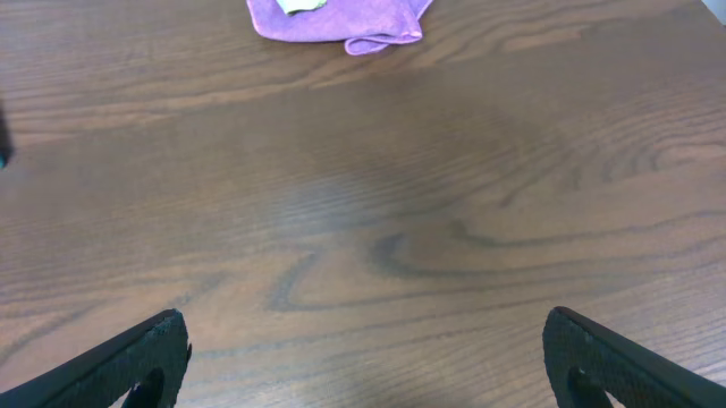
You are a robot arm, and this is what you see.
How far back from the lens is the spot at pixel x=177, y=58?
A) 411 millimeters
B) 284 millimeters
A
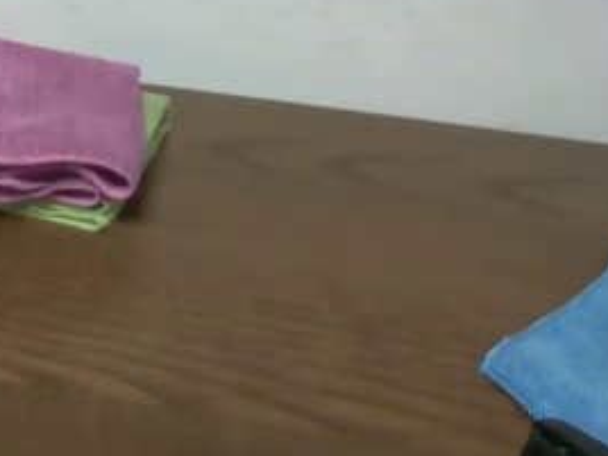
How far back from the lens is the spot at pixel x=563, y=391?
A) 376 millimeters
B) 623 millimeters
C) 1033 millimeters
A
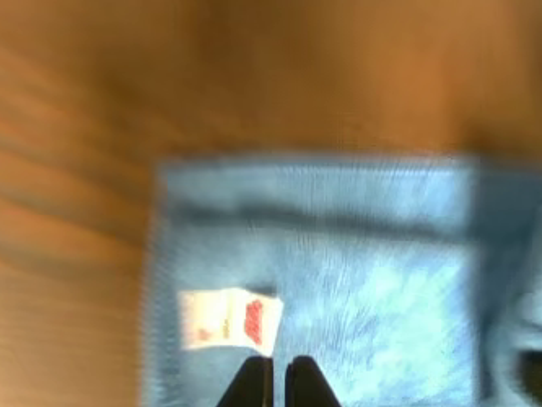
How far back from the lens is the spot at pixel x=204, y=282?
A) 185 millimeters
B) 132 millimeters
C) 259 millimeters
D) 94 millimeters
A
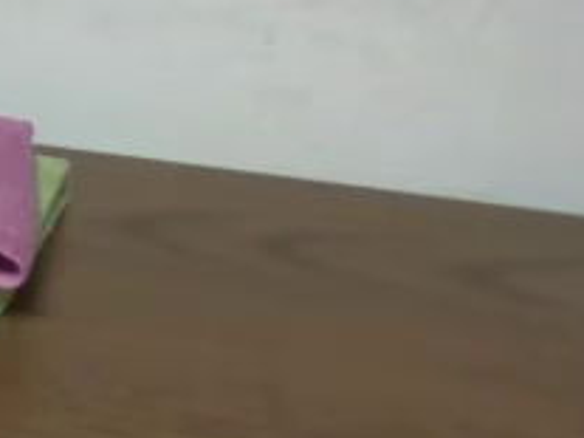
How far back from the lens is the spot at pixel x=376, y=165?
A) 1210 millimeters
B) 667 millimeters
B
